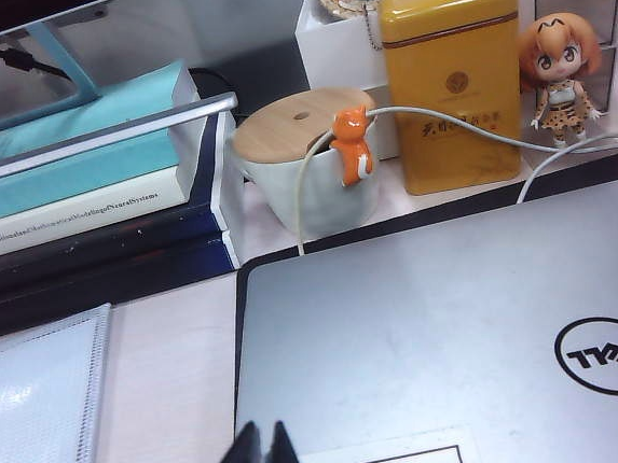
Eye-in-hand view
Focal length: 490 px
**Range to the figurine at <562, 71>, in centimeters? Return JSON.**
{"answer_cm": 33.0}

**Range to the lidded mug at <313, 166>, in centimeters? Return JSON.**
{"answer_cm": 31.2}

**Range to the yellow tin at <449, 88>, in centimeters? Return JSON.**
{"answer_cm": 32.2}

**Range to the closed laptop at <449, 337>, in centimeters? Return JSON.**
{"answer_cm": 22.8}

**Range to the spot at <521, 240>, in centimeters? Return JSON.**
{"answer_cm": 26.7}

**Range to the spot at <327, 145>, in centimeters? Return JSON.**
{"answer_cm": 31.1}

